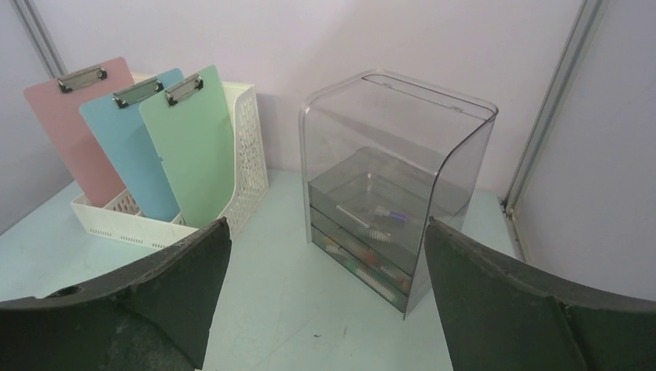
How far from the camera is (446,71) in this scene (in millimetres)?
706

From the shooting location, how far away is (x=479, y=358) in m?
0.09

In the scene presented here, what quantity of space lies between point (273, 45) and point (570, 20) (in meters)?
0.58

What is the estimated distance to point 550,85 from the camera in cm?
67.9

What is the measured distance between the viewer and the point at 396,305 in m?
0.59

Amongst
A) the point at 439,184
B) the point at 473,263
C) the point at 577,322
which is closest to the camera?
the point at 577,322

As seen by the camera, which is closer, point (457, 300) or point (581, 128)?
point (457, 300)

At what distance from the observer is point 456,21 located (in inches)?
25.50

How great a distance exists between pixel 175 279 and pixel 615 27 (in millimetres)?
725

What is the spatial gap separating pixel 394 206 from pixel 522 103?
445 millimetres

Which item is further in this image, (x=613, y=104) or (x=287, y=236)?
(x=287, y=236)

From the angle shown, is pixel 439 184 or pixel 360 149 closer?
pixel 439 184

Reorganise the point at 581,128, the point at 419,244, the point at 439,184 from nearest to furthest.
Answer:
the point at 439,184, the point at 419,244, the point at 581,128

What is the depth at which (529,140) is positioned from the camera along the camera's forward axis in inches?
29.63

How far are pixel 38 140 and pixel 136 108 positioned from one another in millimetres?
460

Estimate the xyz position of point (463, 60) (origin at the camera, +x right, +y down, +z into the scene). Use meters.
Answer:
(0.276, -0.255, 0.687)

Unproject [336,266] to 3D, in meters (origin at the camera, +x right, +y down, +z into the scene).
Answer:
(0.017, 0.159, 0.669)

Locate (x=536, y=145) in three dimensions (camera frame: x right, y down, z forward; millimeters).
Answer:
(459, -89, 736)

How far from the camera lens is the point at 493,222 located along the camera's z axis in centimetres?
76.1

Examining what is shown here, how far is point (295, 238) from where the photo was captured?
2.397 ft

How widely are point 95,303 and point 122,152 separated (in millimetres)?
658

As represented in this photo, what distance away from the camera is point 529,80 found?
683mm

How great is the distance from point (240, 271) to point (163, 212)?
20.4 cm
